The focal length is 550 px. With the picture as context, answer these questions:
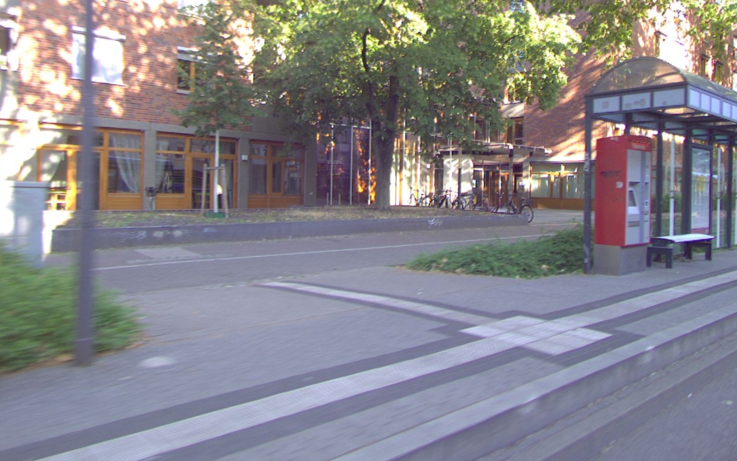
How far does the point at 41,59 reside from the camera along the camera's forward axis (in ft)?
59.4

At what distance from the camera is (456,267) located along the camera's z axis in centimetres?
864

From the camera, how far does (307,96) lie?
18.9m

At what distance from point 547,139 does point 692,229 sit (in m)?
27.1

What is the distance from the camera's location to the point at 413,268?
9006mm

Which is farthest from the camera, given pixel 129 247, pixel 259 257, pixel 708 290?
pixel 129 247

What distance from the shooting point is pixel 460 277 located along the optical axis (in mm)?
7689

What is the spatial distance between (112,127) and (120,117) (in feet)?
1.43

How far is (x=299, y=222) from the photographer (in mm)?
14128

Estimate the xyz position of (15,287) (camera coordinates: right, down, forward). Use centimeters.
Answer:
(-324, 51, 508)

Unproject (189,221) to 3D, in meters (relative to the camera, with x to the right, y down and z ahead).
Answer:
(-4.35, -0.23, 13.38)

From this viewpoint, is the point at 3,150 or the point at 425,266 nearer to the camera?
the point at 425,266

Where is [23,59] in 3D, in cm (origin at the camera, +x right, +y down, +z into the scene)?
(-1144, -544, 1780)

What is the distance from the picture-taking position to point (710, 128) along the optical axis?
11350 millimetres

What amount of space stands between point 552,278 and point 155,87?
59.1ft

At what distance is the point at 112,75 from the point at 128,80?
578 mm

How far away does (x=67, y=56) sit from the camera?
18.6 m

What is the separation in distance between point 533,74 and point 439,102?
4.73m

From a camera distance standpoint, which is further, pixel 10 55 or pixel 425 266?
pixel 10 55

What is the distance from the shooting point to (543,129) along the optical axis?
120 feet

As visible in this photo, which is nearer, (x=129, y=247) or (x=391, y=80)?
(x=129, y=247)

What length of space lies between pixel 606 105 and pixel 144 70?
17.7 metres

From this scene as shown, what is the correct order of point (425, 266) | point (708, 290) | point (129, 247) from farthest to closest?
point (129, 247), point (425, 266), point (708, 290)
